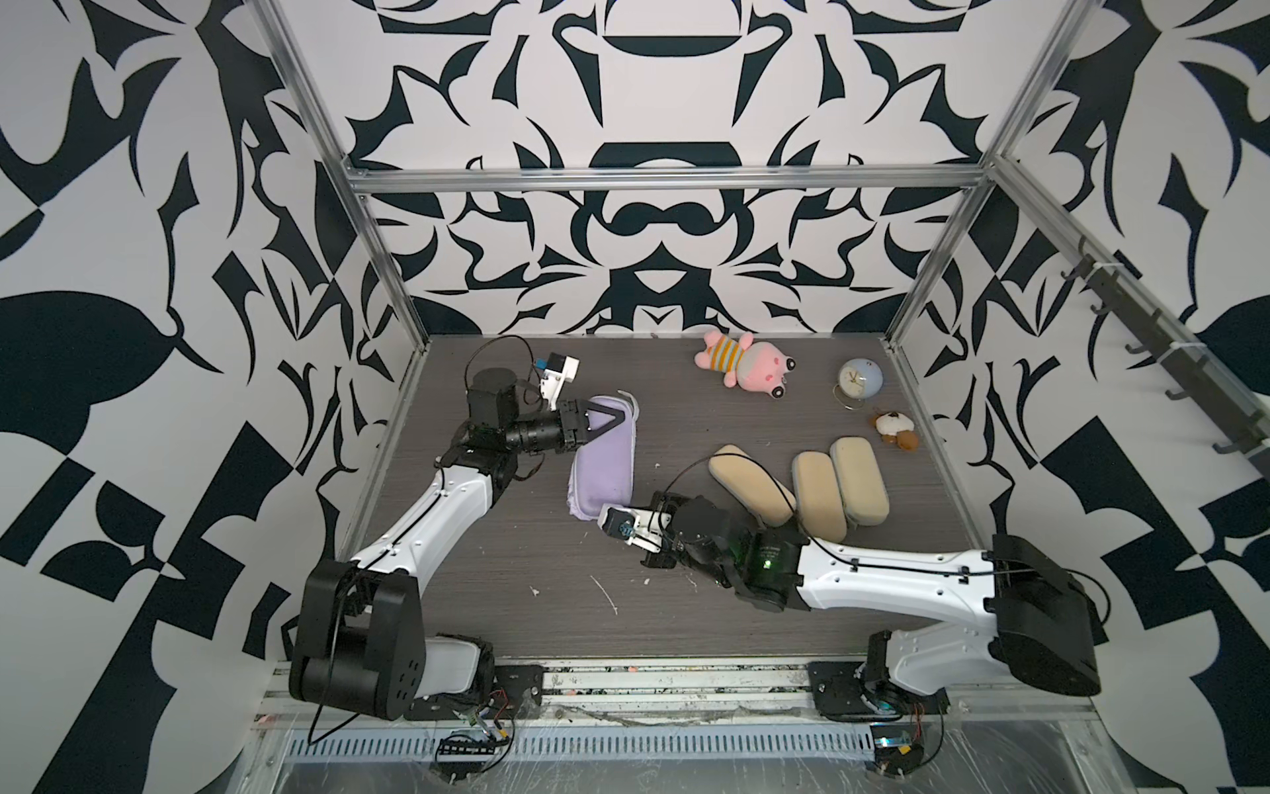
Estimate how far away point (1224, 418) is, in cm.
55.5
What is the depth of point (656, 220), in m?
1.036
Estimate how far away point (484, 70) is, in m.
0.817
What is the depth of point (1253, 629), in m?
0.550
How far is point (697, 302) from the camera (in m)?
1.205
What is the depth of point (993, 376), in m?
0.946
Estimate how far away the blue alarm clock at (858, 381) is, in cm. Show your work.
Actual span ≈ 10.9 cm
Edges: (839, 400), (877, 362)
Apparent span = √((877 - 839)² + (400 - 362)²) = 54 px
Focal length ≈ 500 px
Distance = focal length × actual span / apparent span = 500 × 10.9 / 54 = 100.9 cm
